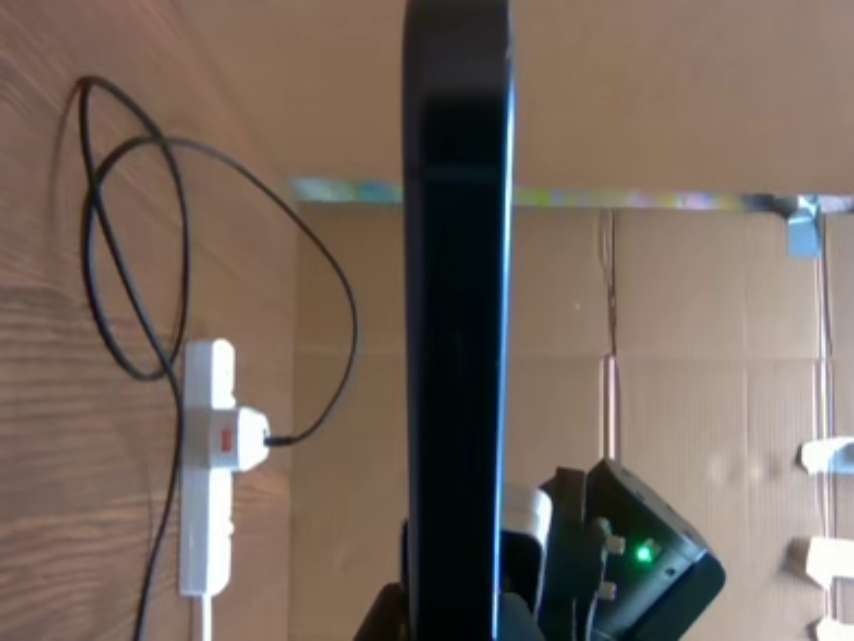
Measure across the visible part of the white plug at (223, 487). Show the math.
True span ≈ 20.6 cm
Edges: (221, 590), (226, 341)
Span in the image = √((226 − 221)² + (590 − 341)²) = 249 px
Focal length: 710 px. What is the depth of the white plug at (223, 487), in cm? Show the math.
Depth = focal length × true span / span in the image = 710 × 20.6 / 249 = 58.7 cm
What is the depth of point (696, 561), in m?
0.292
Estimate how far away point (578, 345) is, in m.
0.988
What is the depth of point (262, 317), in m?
0.803
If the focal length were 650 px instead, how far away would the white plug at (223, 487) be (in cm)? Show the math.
Depth = focal length × true span / span in the image = 650 × 20.6 / 249 = 53.8 cm
